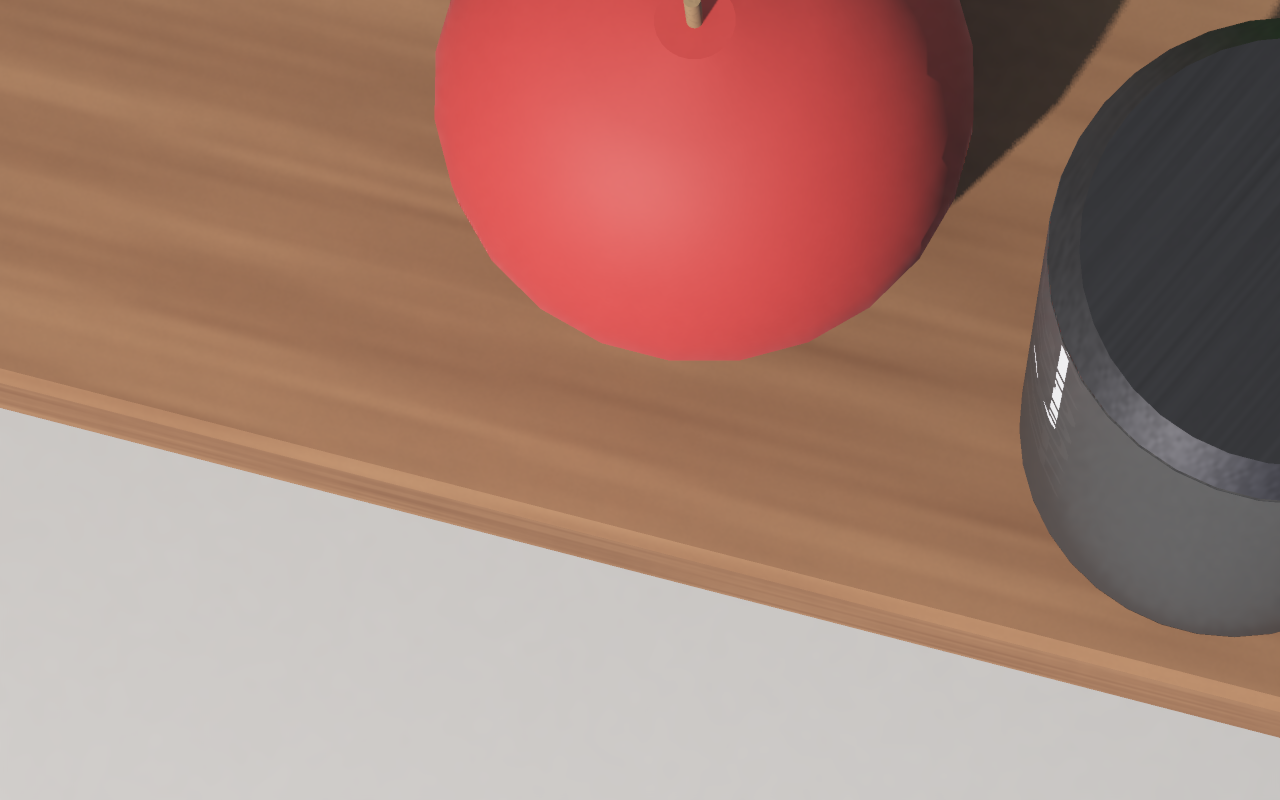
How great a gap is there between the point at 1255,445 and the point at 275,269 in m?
0.198

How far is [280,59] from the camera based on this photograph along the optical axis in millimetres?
719

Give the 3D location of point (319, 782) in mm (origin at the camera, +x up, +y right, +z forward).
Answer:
(-130, -109, 1503)

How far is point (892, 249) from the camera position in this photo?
2.158ft

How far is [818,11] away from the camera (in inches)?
25.19

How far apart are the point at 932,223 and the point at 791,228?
31 mm

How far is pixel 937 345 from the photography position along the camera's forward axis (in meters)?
0.704

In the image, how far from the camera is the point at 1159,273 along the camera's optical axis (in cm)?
58.0

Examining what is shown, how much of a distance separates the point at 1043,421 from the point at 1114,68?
93 millimetres

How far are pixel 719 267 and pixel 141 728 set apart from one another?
894 millimetres

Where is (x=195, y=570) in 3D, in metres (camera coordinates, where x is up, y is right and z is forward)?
(-0.059, -0.153, 1.520)

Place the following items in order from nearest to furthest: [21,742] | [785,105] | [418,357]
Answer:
[785,105]
[418,357]
[21,742]

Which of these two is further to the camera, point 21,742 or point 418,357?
point 21,742

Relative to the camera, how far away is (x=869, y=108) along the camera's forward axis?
0.642 meters

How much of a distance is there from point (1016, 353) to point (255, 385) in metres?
0.122

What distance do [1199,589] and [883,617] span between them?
7.0 centimetres

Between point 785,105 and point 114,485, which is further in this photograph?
point 114,485

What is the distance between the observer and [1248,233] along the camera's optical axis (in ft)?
1.903

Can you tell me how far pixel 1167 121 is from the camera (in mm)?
584

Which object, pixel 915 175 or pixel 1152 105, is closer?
pixel 1152 105

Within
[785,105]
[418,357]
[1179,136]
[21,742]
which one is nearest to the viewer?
[1179,136]

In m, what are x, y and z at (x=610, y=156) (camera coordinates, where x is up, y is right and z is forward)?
(0.035, -0.004, 0.640)

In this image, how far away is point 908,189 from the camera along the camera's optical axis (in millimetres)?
652
